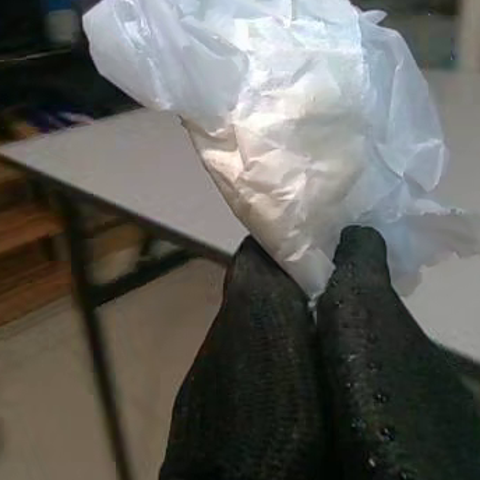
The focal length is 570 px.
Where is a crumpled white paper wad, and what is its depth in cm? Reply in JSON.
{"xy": [272, 105], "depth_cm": 8.9}
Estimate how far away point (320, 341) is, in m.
0.070
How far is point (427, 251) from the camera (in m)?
0.107
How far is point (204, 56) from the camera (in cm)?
9.0
